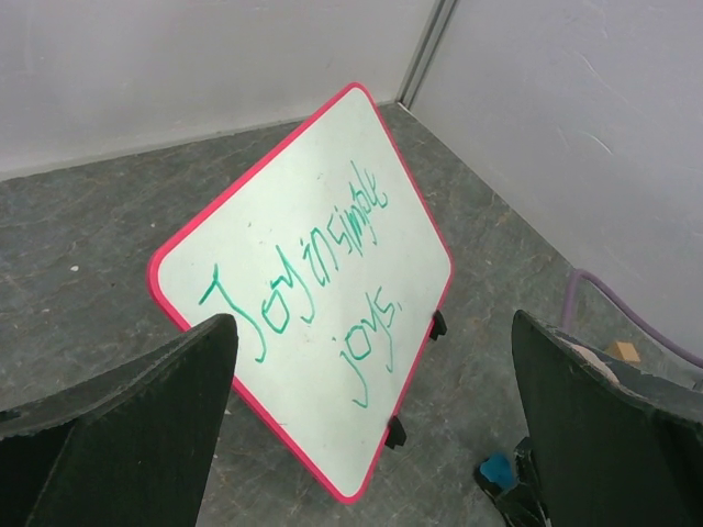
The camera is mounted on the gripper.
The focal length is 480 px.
Input: How far is the point at (10, 259) from me, looking through this camera, in inches?
Output: 19.8 inches.
Input: Give the depth of the point at (46, 144) relative to the camera. Measure in inches.
Output: 23.3 inches.
Input: From where the camera stands, is the point at (56, 429) or the point at (551, 323) closer?
Output: The point at (56, 429).
Input: Not the pixel distance, the real one: how far is the point at (56, 429) from the point at (551, 323), in inches?
Output: 27.0 inches.
Input: Distance between the point at (46, 144) and the point at (88, 43) please
Measure in inches.
Output: 5.4 inches.
